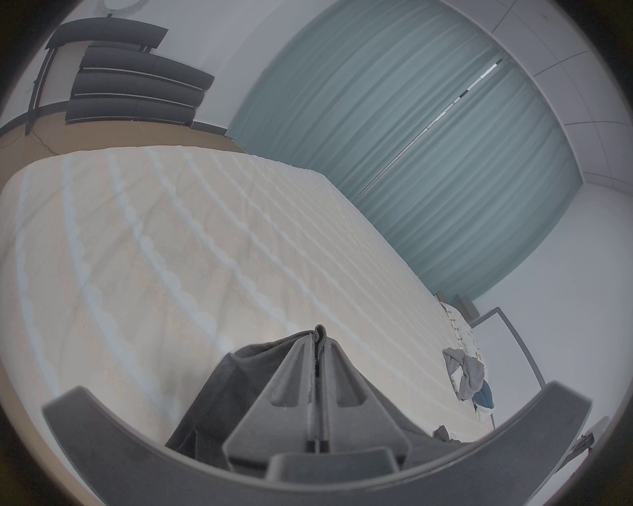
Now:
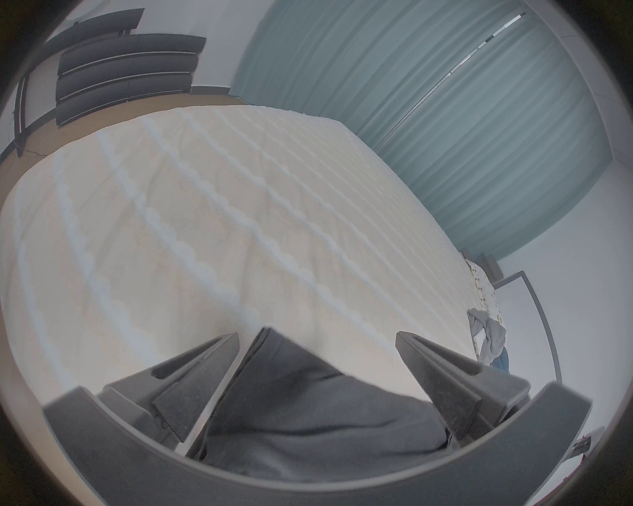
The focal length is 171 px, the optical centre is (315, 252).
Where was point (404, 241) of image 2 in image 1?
[374, 286]
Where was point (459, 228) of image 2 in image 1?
[432, 273]
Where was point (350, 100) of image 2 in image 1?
[334, 155]
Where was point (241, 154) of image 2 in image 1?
[230, 200]
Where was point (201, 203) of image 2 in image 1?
[190, 240]
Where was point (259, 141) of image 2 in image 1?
[247, 189]
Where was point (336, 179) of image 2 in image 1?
[313, 228]
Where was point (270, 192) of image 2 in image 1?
[251, 237]
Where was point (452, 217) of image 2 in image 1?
[425, 263]
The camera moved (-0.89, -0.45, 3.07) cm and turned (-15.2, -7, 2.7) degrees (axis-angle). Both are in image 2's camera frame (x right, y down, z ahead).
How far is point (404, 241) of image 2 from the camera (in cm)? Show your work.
In image 1: (374, 286)
Lens distortion: small
With the camera's turn undone = (374, 286) rotated by (15.2, 7, -2.7) degrees = (398, 237)
Parallax in x = 398 - 404 = -6 px, too small to triangulate
Depth ≈ 45.1 cm
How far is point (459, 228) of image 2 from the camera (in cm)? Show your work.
In image 1: (432, 273)
Lens distortion: too large to triangulate
Depth ≈ 131.3 cm
